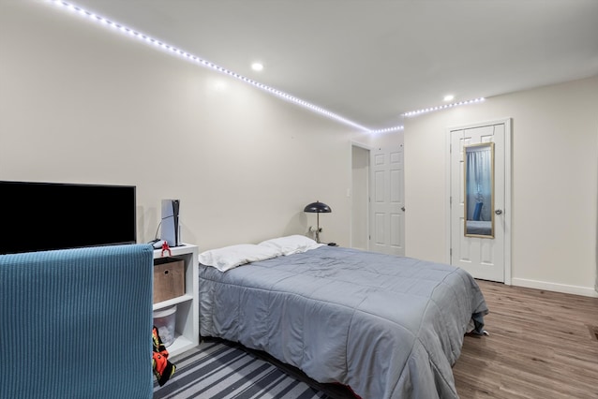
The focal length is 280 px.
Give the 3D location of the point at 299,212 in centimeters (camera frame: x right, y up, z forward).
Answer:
(1, -18, 387)

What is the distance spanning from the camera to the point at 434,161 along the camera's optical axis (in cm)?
427

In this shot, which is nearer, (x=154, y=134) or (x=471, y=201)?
(x=154, y=134)

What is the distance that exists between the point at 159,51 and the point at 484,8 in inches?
102

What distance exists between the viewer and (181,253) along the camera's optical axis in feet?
6.92

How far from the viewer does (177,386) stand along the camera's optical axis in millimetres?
1752

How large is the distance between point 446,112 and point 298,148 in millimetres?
2332

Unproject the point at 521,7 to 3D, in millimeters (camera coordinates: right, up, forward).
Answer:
(1594, 1379, 1980)

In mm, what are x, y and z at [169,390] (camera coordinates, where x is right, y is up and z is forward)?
(-809, -1189, 1720)

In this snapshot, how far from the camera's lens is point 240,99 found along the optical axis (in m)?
3.08

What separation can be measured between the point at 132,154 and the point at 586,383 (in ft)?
11.7

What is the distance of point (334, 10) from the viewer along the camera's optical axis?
199 centimetres

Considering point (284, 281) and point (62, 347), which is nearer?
point (62, 347)

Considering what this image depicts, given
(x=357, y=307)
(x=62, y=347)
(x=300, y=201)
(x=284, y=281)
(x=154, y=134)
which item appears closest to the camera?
(x=62, y=347)

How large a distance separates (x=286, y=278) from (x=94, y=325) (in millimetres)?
1266

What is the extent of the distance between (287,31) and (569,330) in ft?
11.6

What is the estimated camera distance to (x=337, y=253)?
115 inches

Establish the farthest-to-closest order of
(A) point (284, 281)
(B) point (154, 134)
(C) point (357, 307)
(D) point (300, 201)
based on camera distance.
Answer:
(D) point (300, 201), (B) point (154, 134), (A) point (284, 281), (C) point (357, 307)

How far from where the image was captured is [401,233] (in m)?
5.12

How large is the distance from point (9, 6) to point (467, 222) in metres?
5.04

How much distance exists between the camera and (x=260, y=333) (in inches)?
75.3

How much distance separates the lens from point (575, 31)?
7.49ft

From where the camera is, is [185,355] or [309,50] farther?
[309,50]
